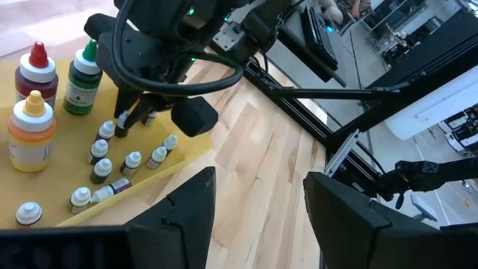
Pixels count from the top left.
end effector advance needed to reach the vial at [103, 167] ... 0.15 m
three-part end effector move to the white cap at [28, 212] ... left by 0.21 m; down by 0.09 m; forward by 0.09 m
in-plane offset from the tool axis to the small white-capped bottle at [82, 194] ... left by 0.18 m; down by 0.09 m
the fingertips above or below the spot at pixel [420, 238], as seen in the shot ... above
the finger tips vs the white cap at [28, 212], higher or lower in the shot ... higher
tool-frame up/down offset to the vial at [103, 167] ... down by 0.07 m
